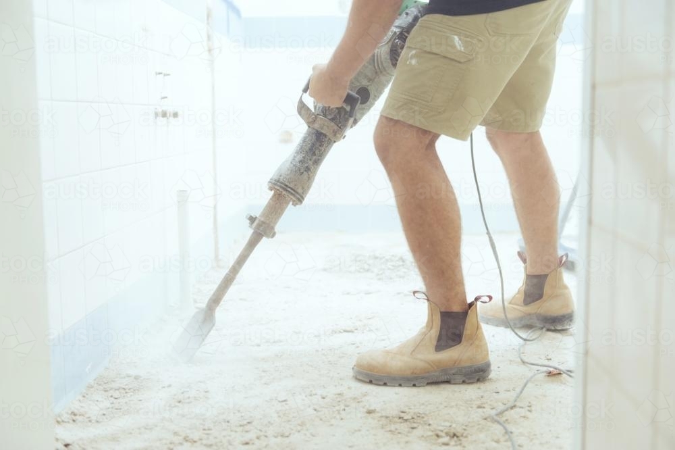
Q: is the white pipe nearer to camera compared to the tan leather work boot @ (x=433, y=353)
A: no
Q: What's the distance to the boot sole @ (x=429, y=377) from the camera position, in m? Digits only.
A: 2.4
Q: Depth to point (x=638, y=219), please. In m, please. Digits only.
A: 1.5
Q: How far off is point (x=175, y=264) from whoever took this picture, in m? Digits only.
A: 3.1
